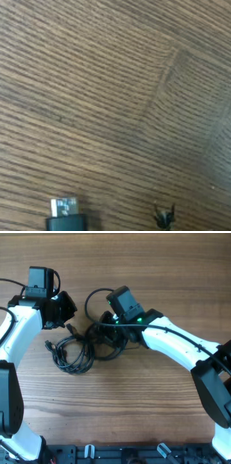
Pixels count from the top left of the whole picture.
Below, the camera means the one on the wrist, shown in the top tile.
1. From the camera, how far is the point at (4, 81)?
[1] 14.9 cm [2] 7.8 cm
[1]
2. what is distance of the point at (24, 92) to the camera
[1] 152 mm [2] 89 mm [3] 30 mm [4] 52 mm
[1]
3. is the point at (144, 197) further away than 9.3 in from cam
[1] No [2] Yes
[1]
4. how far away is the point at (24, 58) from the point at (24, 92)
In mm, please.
13 mm
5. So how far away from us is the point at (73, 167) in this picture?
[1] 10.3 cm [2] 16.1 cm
[2]
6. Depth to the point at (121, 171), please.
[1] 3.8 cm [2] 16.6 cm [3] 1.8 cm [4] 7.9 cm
[2]
